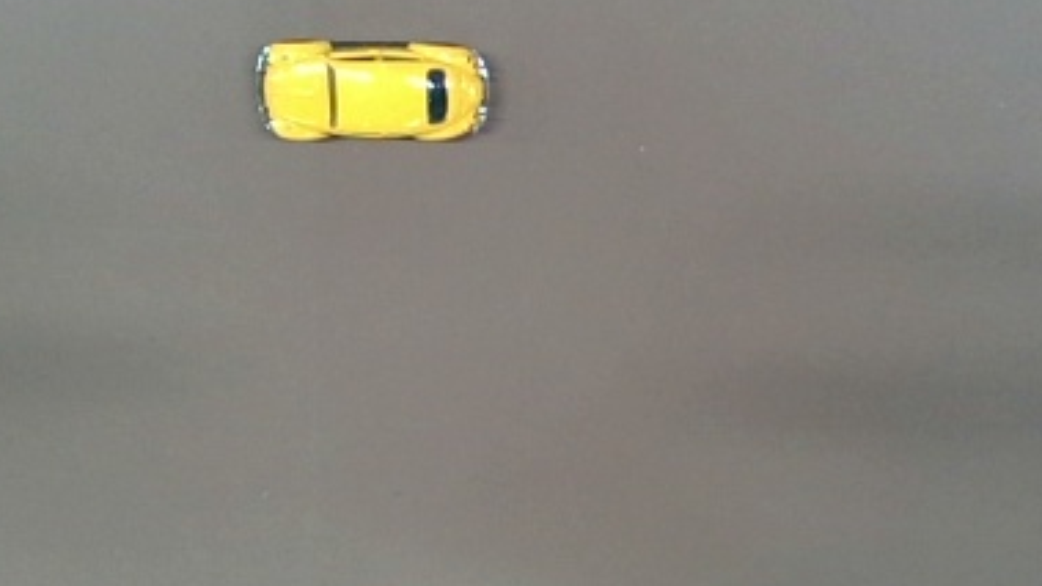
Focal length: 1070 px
gripper opening for the car located at <323, 86> = 4.4 cm
depth reading for the car located at <323, 86> = 50.1 cm
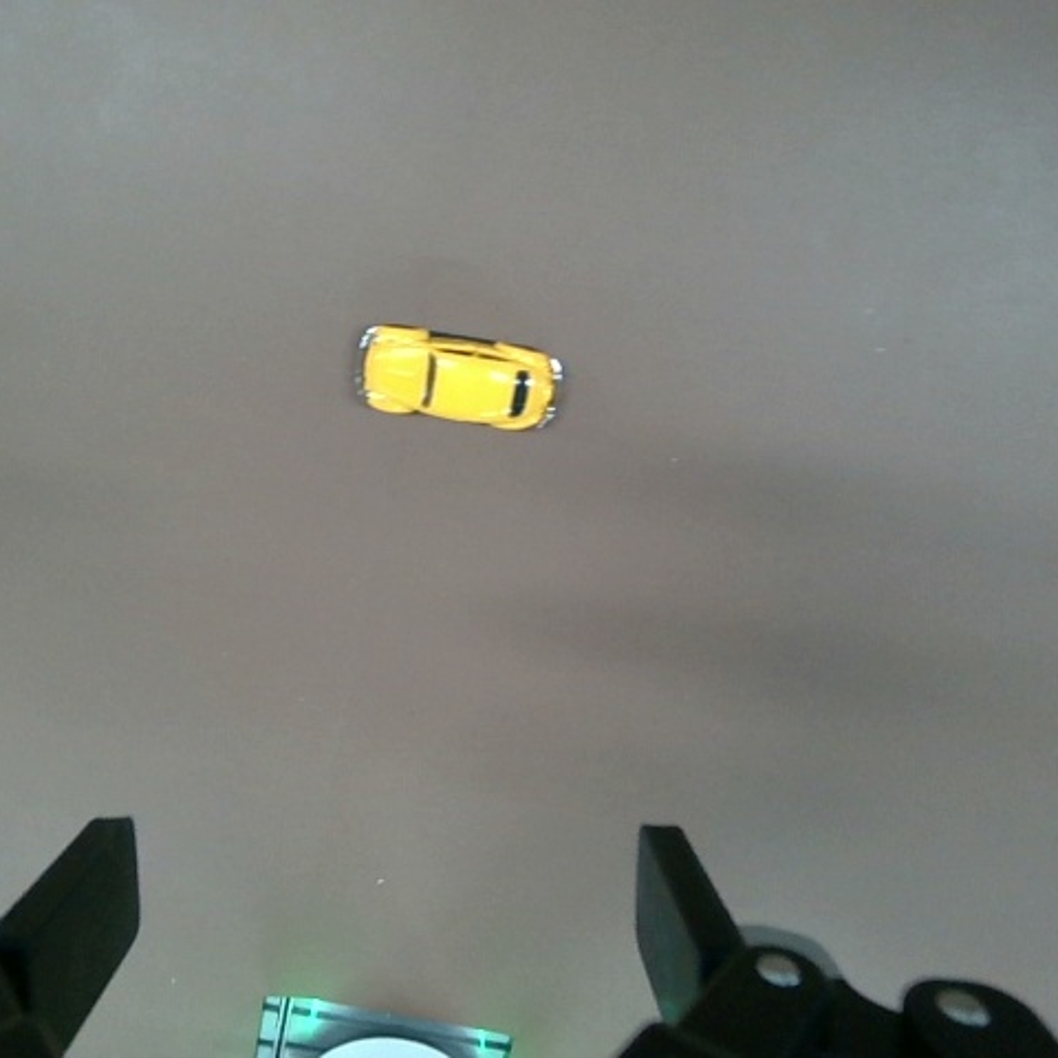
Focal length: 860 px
depth reading for the car located at <413, 369> = 46.1 cm
